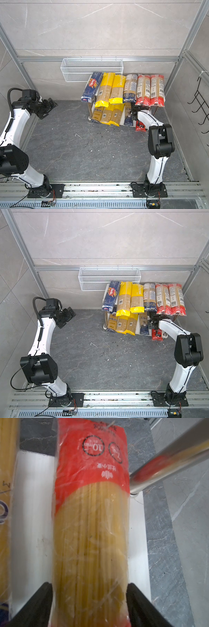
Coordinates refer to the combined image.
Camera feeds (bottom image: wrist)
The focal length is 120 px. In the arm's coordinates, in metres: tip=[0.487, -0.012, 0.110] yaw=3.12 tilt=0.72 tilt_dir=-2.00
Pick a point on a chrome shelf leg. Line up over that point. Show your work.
Chrome shelf leg: at (195, 448)
Where the gripper would land: (88, 588)
Gap right in the picture ≈ 0.065 m
Gap up in the picture ≈ 0.095 m
Picture right, in the arm's axes = (cos(yaw), sin(yaw)) = (cos(3.12), sin(3.12)) = (-1.000, 0.022)
Picture up, in the arm's axes = (-sin(yaw), cos(yaw)) = (-0.022, -1.000)
Move = gap right × picture right + gap up × picture up = 0.065 × (-1.000, 0.022) + 0.095 × (-0.022, -1.000) = (-0.067, -0.094) m
Goal = tip + move = (0.487, -0.012) + (-0.067, -0.094) = (0.420, -0.106) m
Distance to move = √((-0.067)² + (-0.094)²) = 0.115 m
Already lined up (within 0.02 m)? 0.115 ≥ 0.02, so no
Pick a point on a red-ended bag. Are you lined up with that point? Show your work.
Red-ended bag: at (91, 504)
Where the gripper would land: (88, 588)
Gap right in the picture ≈ 0.002 m
Gap up in the picture ≈ 0.063 m
Picture right, in the arm's axes = (cos(yaw), sin(yaw)) = (cos(3.12), sin(3.12)) = (-1.000, 0.022)
Picture up, in the arm's axes = (-sin(yaw), cos(yaw)) = (-0.022, -1.000)
Move = gap right × picture right + gap up × picture up = 0.002 × (-1.000, 0.022) + 0.063 × (-0.022, -1.000) = (-0.003, -0.063) m
Goal = tip + move = (0.487, -0.012) + (-0.003, -0.063) = (0.484, -0.075) m
Distance to move = √((-0.003)² + (-0.063)²) = 0.063 m
Lined up (within 0.02 m)? 0.063 ≥ 0.02, so no
